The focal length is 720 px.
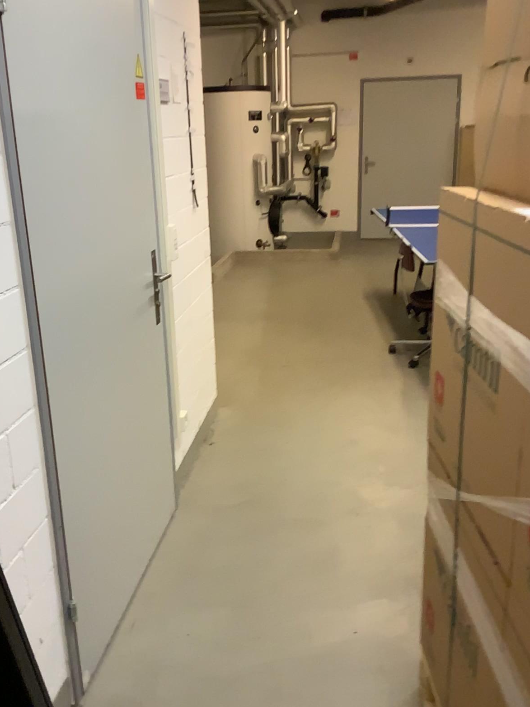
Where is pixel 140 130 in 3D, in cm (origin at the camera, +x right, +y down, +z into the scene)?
(-42, -75, 239)

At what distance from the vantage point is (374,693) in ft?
6.56

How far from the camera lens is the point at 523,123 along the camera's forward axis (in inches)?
51.3

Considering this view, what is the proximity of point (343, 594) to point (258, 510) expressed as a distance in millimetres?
635

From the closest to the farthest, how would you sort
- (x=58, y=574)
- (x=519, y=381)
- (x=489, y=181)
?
(x=519, y=381)
(x=489, y=181)
(x=58, y=574)

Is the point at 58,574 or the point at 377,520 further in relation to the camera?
the point at 377,520

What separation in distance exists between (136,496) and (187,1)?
1.93 meters

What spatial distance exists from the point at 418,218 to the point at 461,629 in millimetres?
3616

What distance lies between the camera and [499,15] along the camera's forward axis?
1.40 metres

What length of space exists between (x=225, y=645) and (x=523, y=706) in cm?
118

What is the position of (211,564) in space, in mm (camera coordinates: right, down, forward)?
(-194, 761, 2600)

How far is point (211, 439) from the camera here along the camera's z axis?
362 centimetres

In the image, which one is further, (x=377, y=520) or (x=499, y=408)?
(x=377, y=520)

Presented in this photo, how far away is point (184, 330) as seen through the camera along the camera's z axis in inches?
122

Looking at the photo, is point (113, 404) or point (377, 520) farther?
point (377, 520)

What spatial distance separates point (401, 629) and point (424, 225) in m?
3.10

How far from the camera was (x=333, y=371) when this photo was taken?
4510mm

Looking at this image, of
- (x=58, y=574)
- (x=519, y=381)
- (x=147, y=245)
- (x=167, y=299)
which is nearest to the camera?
(x=519, y=381)

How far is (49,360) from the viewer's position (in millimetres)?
1735

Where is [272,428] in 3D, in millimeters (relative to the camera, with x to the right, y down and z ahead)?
(38, 388, 3716)

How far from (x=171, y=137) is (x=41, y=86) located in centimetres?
109

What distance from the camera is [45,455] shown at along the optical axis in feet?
5.64

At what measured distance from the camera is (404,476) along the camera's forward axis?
126 inches
